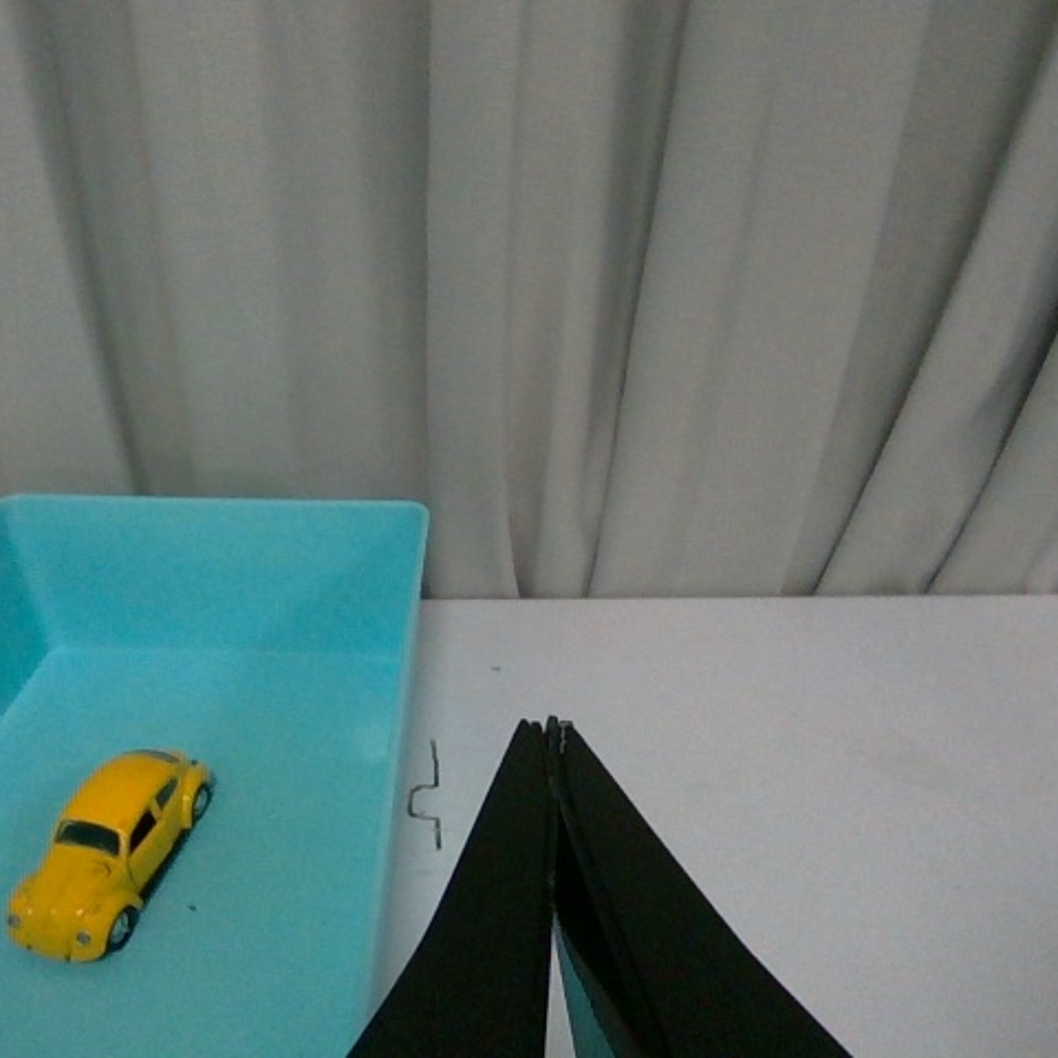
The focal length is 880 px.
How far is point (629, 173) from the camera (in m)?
0.448
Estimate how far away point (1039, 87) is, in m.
0.404
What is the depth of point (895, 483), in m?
0.538
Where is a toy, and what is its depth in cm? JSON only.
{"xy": [76, 909], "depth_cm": 34.3}
